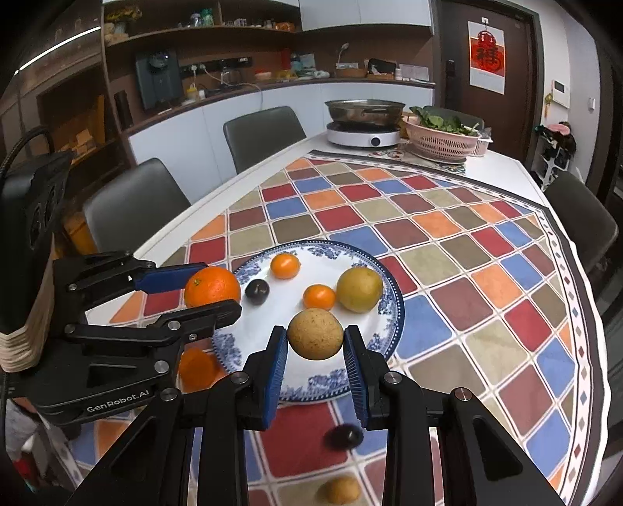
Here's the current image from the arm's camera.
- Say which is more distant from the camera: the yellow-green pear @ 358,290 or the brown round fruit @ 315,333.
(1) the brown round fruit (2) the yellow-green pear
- 2
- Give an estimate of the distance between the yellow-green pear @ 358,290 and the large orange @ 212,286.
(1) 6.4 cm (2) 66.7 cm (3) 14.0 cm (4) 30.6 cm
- 3
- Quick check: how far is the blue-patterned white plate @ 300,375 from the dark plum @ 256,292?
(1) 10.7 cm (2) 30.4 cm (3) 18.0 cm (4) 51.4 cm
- 1
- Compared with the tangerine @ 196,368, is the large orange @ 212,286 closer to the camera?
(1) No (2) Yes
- 2
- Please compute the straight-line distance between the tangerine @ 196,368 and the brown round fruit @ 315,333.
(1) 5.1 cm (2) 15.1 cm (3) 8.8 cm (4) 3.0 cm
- 2
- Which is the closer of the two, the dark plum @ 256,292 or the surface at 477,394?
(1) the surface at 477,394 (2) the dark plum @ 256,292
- 1
